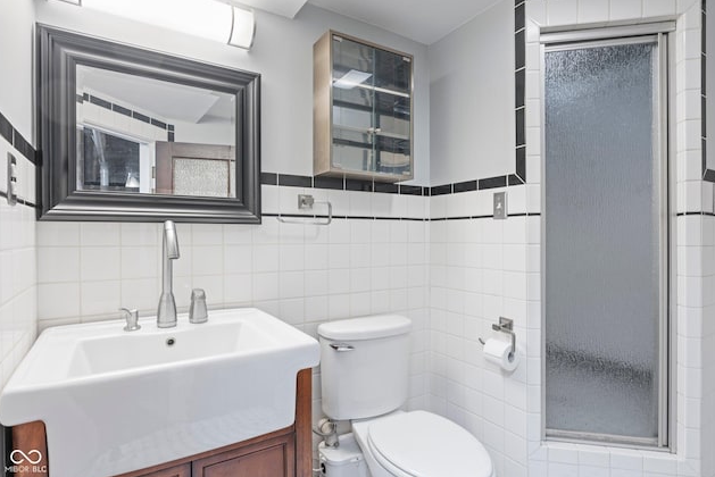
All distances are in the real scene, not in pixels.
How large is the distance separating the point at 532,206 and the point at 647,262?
499 mm

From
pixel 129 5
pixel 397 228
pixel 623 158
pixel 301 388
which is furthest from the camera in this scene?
pixel 397 228

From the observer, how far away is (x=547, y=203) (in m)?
1.64

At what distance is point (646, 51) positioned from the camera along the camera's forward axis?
1547 millimetres

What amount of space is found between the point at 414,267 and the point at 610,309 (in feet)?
2.99

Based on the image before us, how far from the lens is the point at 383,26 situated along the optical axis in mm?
1954

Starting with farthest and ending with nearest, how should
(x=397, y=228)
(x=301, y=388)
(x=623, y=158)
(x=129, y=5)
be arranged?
(x=397, y=228)
(x=623, y=158)
(x=129, y=5)
(x=301, y=388)

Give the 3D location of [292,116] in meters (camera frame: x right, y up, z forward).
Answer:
(-0.29, 0.55, 1.70)

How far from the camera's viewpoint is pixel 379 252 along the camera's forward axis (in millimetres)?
1964

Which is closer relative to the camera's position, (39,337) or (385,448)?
(39,337)

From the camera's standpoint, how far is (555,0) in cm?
157

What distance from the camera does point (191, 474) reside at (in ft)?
3.08

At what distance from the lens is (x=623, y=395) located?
5.18ft

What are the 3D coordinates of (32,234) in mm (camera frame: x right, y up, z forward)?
(-978, 12, 1144)

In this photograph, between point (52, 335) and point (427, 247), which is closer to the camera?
point (52, 335)

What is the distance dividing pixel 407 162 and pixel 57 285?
1.47 m

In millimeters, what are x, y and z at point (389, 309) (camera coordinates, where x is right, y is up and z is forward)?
(167, -373, 1991)

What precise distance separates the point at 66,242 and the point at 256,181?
672 mm

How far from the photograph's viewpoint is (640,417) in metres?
1.56

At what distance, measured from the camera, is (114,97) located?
1.33 metres

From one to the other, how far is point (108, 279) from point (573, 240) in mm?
1817

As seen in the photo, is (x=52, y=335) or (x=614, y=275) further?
(x=614, y=275)

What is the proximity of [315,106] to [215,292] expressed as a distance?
93 cm
